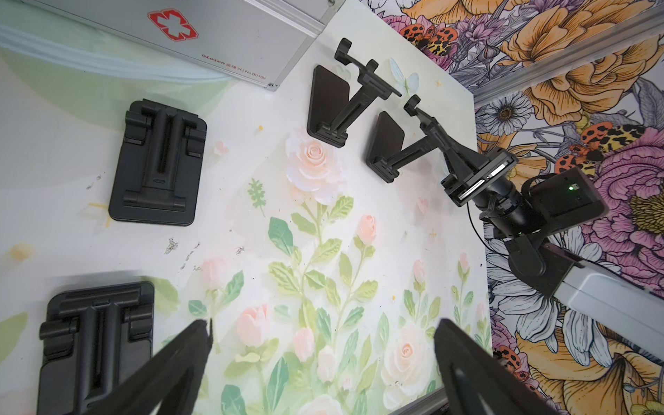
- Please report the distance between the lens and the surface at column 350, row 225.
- 391 millimetres
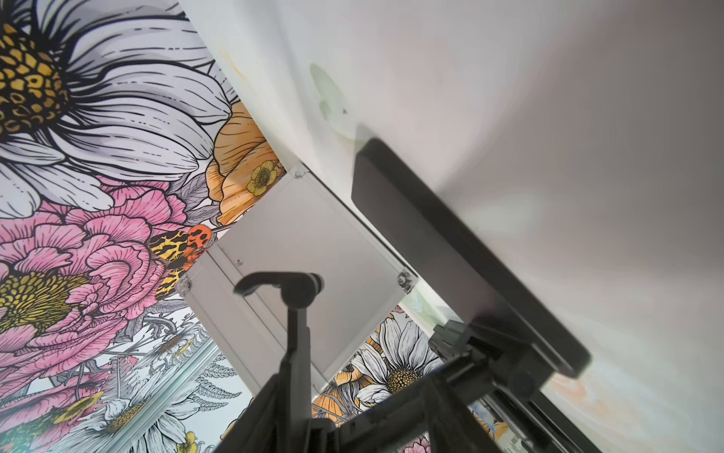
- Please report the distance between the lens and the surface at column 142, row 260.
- 325 millimetres
